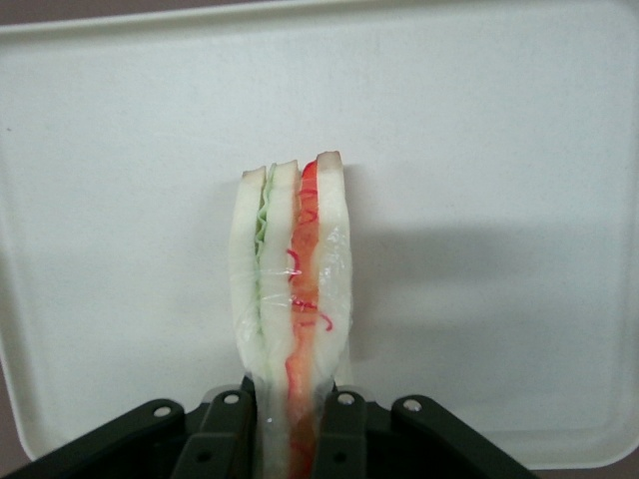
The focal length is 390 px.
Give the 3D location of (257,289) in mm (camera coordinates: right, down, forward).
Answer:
(-25, 17, 150)

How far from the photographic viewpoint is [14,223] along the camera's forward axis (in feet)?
0.737

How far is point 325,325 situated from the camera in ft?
0.462

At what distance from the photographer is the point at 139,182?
0.713ft

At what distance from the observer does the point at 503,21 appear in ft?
0.638

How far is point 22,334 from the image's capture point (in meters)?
0.237

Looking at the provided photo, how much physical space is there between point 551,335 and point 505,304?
0.033 m

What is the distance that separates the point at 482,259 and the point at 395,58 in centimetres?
11.8

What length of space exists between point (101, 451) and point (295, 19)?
20.1 cm

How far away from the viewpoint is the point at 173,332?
0.766 feet

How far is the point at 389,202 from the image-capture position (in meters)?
0.213

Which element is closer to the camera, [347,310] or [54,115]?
[347,310]

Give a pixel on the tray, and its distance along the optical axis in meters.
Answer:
(498, 200), 0.210 meters

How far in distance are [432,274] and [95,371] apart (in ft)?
0.704

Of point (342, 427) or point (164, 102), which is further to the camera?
point (164, 102)

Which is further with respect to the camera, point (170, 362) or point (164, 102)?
point (170, 362)

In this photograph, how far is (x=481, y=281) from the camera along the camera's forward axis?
0.718 feet

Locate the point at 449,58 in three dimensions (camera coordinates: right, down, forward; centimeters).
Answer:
(6.6, -9.6, 19.9)
